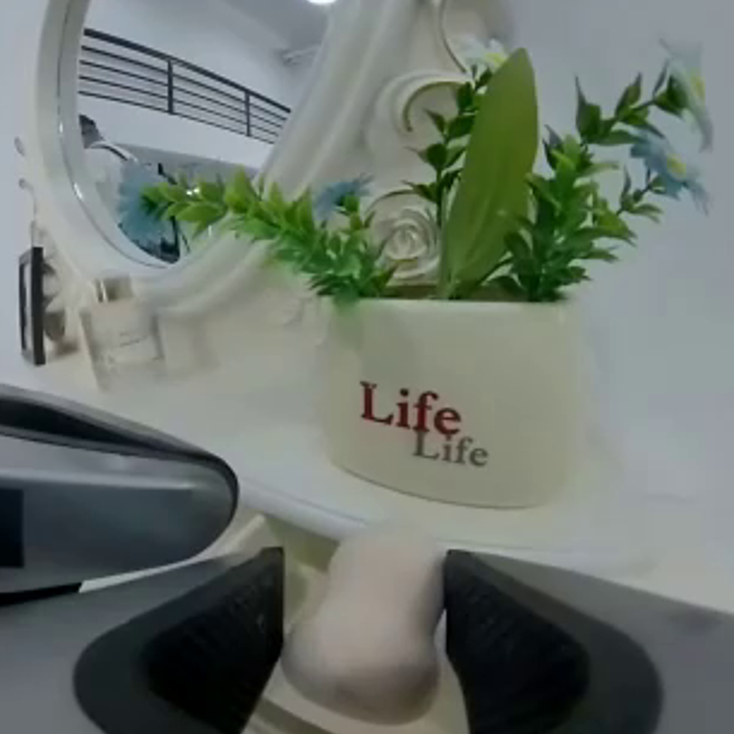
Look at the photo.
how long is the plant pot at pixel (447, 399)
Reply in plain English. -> I'd say 10.2 centimetres.
